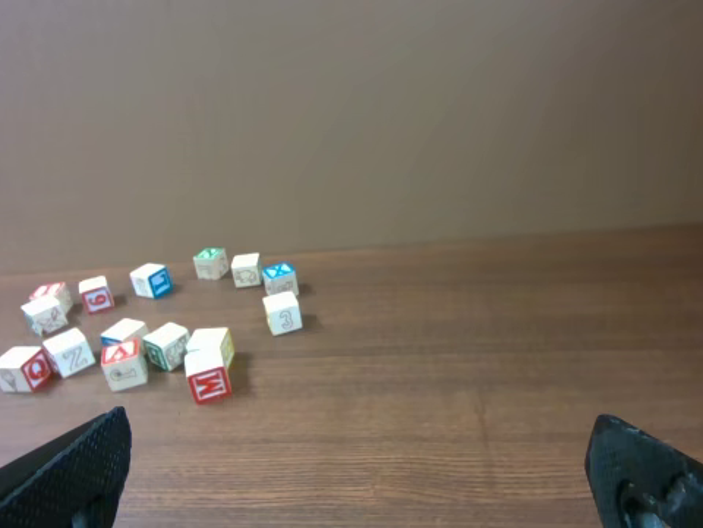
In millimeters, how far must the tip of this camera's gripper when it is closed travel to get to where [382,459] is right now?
244

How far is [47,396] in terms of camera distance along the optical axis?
1.363ft

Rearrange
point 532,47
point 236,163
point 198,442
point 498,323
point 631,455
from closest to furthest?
point 631,455, point 198,442, point 498,323, point 532,47, point 236,163

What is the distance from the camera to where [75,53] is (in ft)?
1.79

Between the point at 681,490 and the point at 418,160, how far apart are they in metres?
0.54

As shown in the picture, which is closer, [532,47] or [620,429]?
[620,429]

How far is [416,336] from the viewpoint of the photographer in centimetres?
44.0

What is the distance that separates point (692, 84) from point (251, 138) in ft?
1.69

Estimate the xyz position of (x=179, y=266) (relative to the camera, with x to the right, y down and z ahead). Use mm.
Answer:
(-232, 3, 645)

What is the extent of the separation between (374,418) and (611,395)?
177mm

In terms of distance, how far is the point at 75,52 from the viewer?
54.4 centimetres

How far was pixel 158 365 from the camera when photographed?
43.4cm

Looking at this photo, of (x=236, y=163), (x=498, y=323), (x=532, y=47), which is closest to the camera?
(x=498, y=323)

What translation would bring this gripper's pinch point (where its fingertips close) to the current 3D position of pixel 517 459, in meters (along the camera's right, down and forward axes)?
(0.106, 0.092, 0.210)

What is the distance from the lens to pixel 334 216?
622 mm

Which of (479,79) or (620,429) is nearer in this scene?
(620,429)

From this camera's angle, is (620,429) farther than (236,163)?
No

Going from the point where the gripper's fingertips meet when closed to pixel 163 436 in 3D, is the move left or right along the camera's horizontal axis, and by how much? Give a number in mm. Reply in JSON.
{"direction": "left", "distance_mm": 143}

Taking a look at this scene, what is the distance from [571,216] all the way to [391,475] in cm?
44.4

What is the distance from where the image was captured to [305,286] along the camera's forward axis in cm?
55.5

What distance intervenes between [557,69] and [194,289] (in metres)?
0.49

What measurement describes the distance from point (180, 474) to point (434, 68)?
471 mm

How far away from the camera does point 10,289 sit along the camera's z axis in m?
0.63

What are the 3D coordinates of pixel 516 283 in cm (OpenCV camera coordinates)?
(17.7, 2.1, 50.8)

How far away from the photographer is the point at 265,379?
40.7cm

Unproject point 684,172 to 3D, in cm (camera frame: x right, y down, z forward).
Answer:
(41.2, -11.3, 57.5)

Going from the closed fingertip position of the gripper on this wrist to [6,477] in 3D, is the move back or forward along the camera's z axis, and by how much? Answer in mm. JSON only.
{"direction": "back", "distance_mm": 28}
